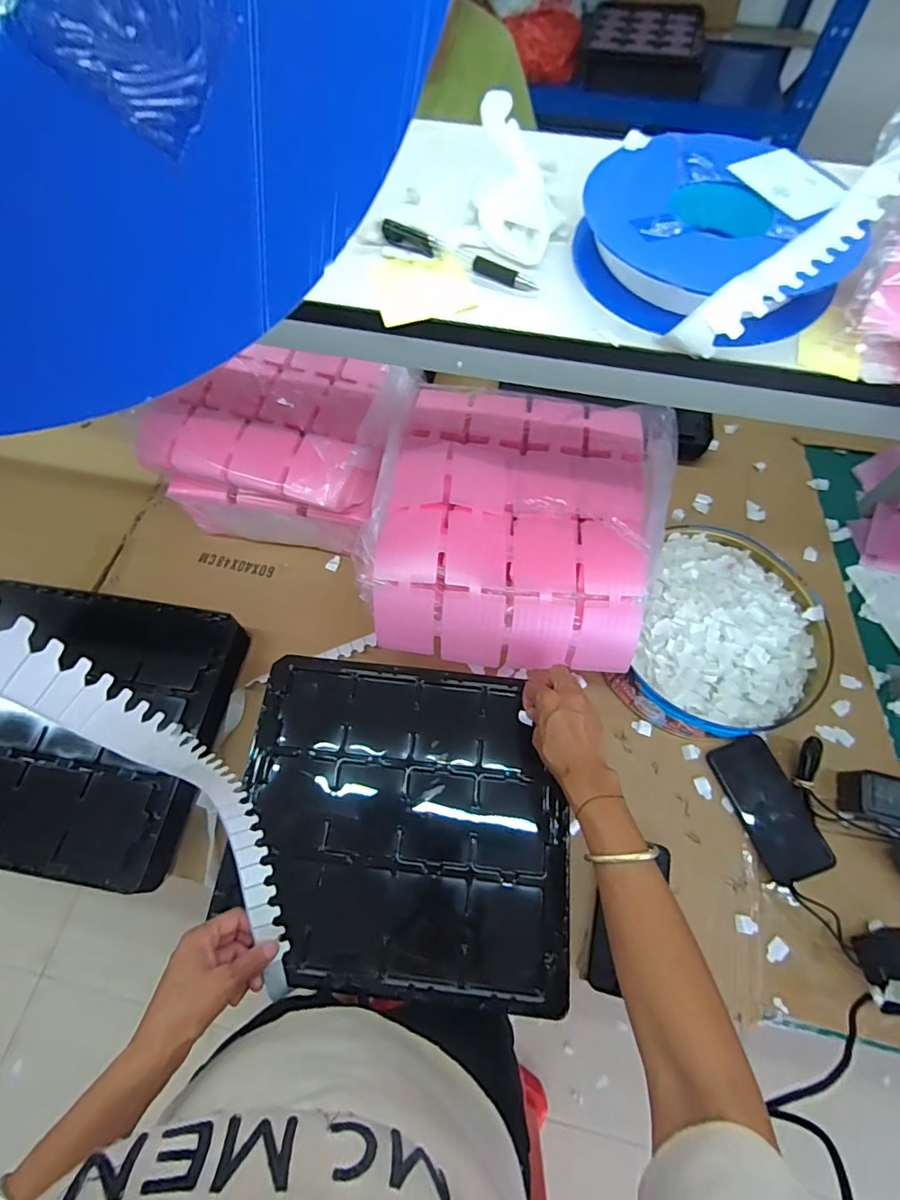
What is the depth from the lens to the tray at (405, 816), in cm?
58.9
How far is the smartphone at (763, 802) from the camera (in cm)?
66.4
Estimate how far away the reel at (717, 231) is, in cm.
40.8
